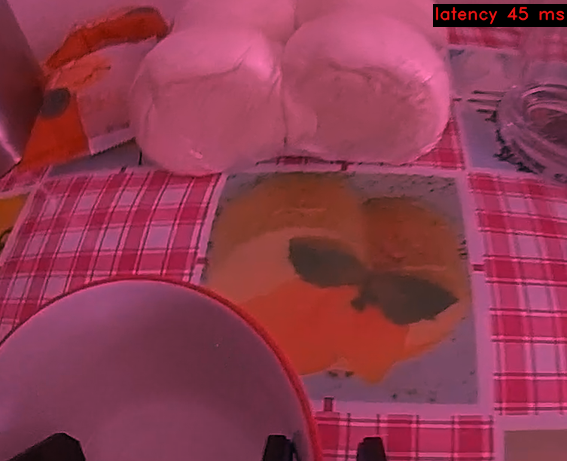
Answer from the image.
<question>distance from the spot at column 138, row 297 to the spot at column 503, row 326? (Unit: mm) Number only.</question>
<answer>134</answer>
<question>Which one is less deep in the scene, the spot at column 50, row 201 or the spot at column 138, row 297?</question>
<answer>spot at column 138, row 297</answer>
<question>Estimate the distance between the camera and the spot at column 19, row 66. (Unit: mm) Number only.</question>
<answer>269</answer>
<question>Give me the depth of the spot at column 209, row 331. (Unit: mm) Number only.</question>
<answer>127</answer>
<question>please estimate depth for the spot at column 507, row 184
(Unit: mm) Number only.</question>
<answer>212</answer>
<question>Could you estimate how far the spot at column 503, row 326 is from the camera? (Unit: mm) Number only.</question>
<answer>164</answer>
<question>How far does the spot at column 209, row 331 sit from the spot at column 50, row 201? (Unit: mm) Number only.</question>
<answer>175</answer>
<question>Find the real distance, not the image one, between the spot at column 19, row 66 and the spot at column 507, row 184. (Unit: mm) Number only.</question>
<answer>311</answer>
